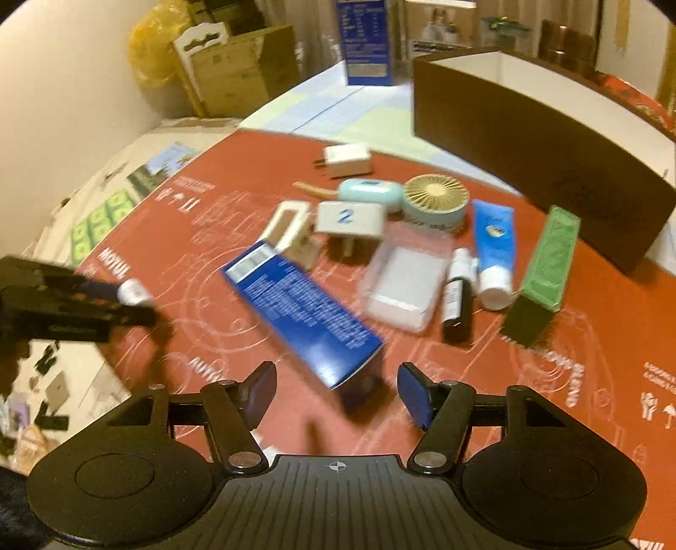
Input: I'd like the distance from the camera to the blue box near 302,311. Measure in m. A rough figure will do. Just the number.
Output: 0.18
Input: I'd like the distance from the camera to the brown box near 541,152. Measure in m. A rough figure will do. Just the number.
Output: 0.25
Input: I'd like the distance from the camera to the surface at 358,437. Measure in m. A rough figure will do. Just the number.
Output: 0.20
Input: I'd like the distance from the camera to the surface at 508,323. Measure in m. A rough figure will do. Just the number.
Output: 0.21
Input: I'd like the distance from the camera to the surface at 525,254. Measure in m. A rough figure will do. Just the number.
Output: 0.27
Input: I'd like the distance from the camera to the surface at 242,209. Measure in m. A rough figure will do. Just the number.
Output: 0.35
